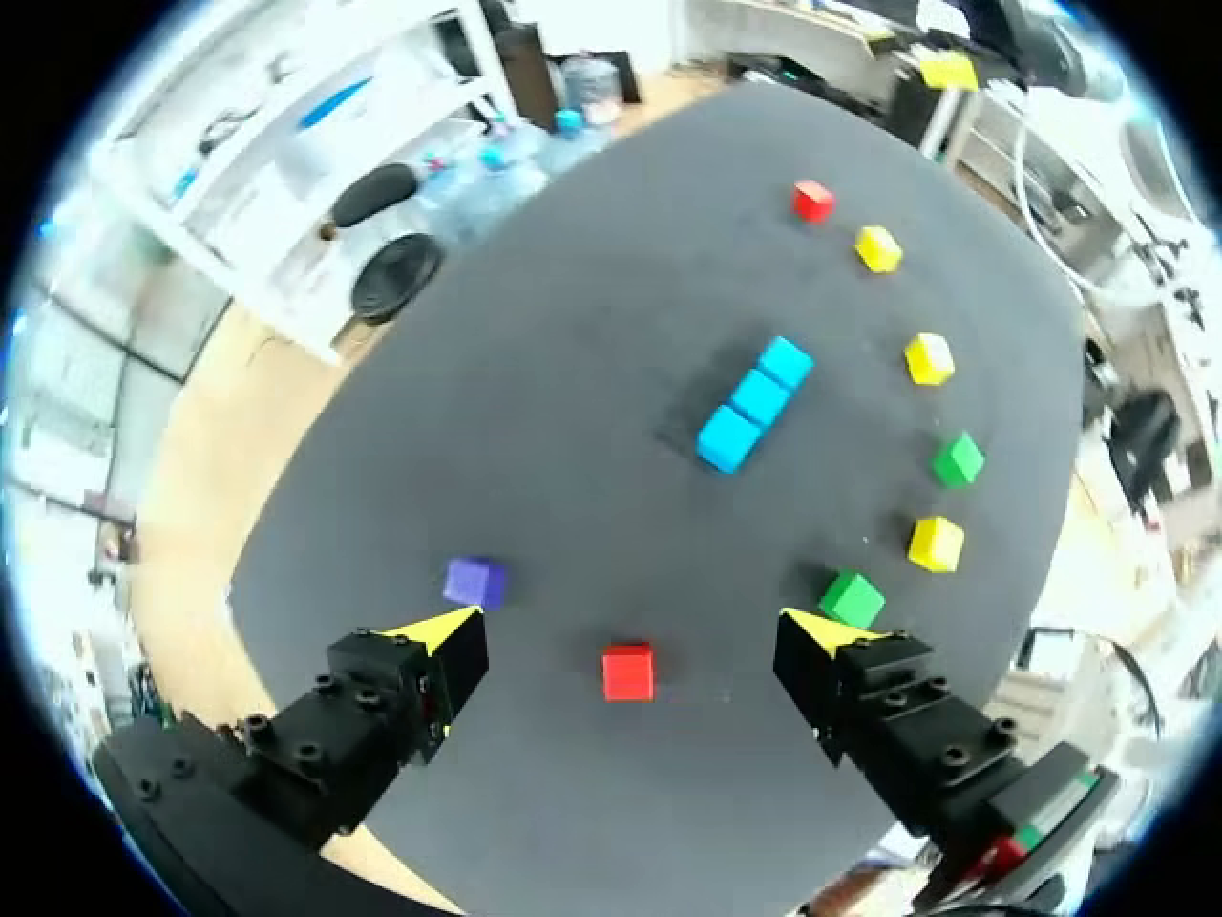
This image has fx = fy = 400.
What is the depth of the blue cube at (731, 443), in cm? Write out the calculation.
Actual size ~ 3.3 cm
Opposite edges: (705, 425), (747, 454)
Size in pixels = sqrt((747 - 705)**2 + (454 - 425)**2) = 51 px
Distance from the camera = focal length * actual size / size in pixels = 400 * 3.3 / 51 = 25.9 cm
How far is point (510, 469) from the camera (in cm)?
29.1
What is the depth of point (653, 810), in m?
0.217
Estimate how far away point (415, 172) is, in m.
0.730
